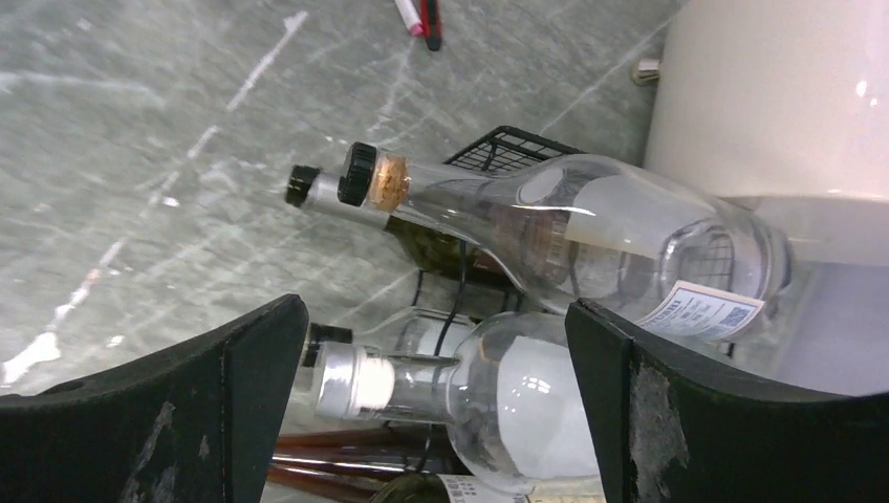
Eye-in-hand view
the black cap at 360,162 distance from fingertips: 8.1 centimetres
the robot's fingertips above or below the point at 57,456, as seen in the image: above
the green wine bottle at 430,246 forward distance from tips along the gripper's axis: 12.8 centimetres
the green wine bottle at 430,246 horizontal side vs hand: left
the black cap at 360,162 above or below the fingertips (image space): above
